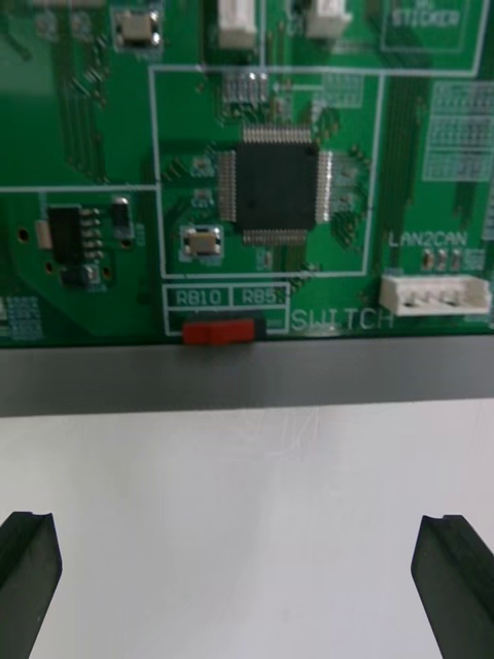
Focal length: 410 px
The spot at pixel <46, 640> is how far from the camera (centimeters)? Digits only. 26.1
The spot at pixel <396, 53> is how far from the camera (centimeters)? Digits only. 4.5
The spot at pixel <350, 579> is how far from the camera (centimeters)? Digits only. 26.0
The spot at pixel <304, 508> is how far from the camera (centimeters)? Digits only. 24.5
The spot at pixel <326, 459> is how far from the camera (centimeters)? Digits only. 23.6
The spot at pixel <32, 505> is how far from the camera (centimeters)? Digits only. 23.3
